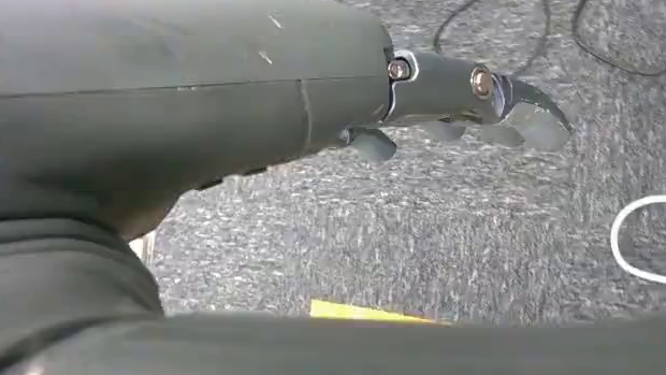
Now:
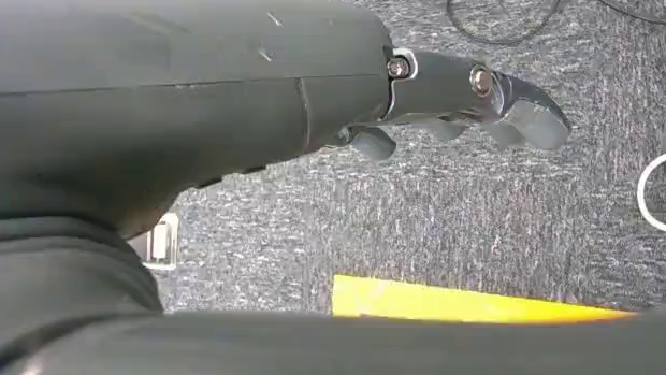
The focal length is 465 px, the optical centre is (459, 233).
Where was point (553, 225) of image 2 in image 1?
[530, 262]
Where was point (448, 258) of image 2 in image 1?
[426, 289]
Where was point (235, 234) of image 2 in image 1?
[213, 253]
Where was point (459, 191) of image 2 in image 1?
[439, 224]
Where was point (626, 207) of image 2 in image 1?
[601, 250]
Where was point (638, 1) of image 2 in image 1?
[618, 51]
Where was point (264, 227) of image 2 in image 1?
[243, 247]
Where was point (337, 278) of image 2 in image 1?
[315, 303]
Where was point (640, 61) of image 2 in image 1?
[619, 109]
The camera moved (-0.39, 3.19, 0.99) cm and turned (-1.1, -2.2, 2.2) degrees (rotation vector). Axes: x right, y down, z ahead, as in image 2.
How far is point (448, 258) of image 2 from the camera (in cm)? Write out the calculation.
Same point in image 1: (426, 289)
Lens distortion: small
Without the rotation = (426, 289) rotated by (1.1, 2.2, -2.2) degrees = (446, 281)
Shift in y = 281 - 258 = 23 px
Pixels from centre = 281 - 233 = 48 px
Depth = (focal length × move down - pixels from centre × move ahead) / shift = (465 × 3.19 - 48 × 0.99) / 23 = (1483.35 - 47.52) / 23 = 1435.83 / 23 = 62.4 cm
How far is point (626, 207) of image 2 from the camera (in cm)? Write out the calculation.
Same point in image 1: (601, 250)
Lens distortion: small
Without the rotation = (601, 250) rotated by (1.1, 2.2, -2.2) degrees = (621, 235)
Shift in y = 235 - 207 = 28 px
Pixels from centre = 235 - 233 = 2 px
Depth = (focal length × move down - pixels from centre × move ahead) / shift = (465 × 3.19 - 2 × 0.99) / 28 = (1483.35 - 1.98) / 28 = 1481.37 / 28 = 52.9 cm
